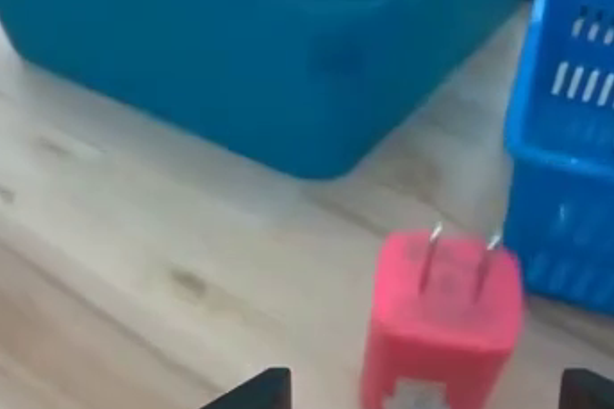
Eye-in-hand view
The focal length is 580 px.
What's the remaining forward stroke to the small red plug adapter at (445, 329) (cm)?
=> 2.0 centimeters.
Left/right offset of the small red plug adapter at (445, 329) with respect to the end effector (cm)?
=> Right: 0.5 centimeters.
